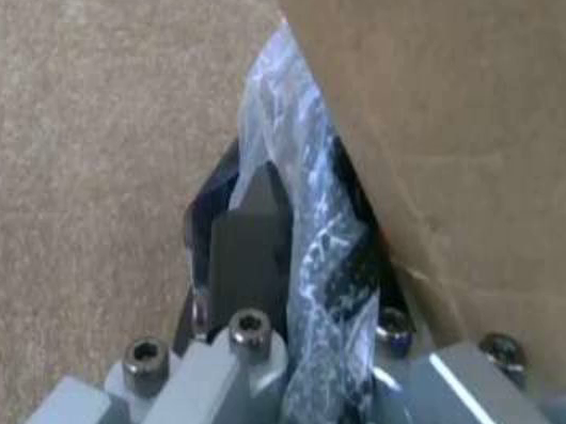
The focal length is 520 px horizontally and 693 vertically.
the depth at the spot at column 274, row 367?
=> About 0.100m from the camera.
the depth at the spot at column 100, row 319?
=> About 0.344m from the camera.
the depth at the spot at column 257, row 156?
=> About 0.148m from the camera.
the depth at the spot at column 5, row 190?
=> About 0.340m from the camera.
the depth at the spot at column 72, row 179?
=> About 0.357m from the camera.
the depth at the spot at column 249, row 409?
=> About 0.096m from the camera.
